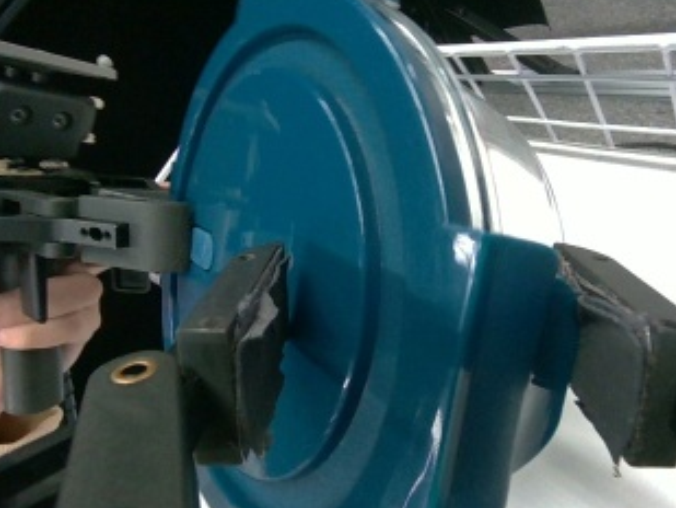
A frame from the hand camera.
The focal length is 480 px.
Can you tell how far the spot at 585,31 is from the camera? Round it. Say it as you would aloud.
Fifty-three inches
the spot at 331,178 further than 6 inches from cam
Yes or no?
No
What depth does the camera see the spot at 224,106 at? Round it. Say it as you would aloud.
Six inches
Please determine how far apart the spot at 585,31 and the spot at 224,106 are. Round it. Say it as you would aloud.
Sixty-two inches
